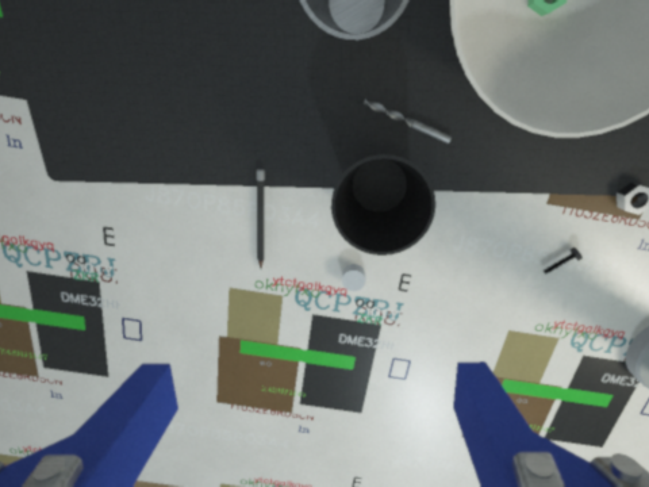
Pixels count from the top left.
Input: Which way and how far, on each of its three axes, should the hand travel to reach the drill bit at (410, 122)? I need it in mm. Roughly is fine.
Output: That's 64 mm right, 60 mm up and 286 mm forward.
Input: can u tell if the cup at (383, 204) is left or right of gripper
Output: Easy: right.
Input: aligned with the cap at (353, 277) within 43 mm?
Output: no
Input: What's the left-right separation from the fingertips to the nut at (640, 203)? I need it in mm. Roughly is fine.
Output: 291 mm right to line up with the nut at (640, 203).
Input: Straight-line distance, gripper fingertips to the pencil at (260, 217)? I need it in mm. Roughly is fine.
Output: Roughly 306 mm.
Input: How would the gripper need to translate, in its own coordinates, for its tips to touch the spot at pixel (484, 140)? I need it in mm. Roughly is fine.
Output: Approximately 135 mm right, 44 mm up and 290 mm forward.
Input: By how much, and which way, is the bolt at (564, 260) off to the side of the gripper? I need it in mm. Roughly is fine.
Output: Something like 229 mm right.
